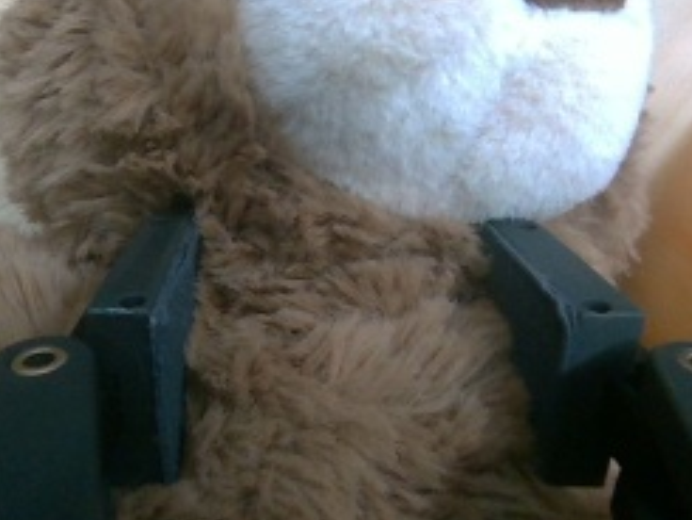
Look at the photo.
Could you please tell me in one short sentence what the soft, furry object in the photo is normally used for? It is normally used for cuddling and playing.
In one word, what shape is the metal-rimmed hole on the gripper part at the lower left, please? Round
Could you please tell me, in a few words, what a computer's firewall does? Blocks unwanted network traffic
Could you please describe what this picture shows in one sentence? A close-up of a fluffy brown plush toy with a white muzzle, positioned between the two dark jaws of a gripper.
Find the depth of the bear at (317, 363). 8.9 cm
